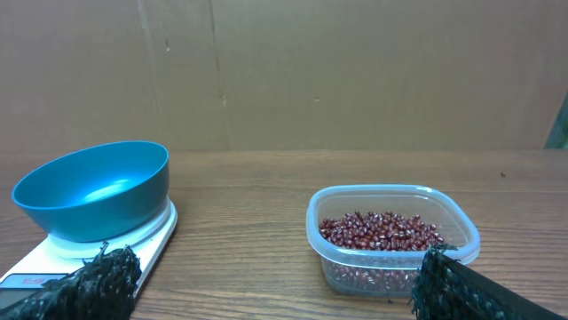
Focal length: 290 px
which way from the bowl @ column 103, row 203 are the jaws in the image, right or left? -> Right
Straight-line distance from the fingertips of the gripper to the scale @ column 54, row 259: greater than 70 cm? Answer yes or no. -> No
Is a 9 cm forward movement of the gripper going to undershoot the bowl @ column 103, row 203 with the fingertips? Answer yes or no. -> Yes
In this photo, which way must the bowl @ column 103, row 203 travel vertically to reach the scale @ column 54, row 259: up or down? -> Down
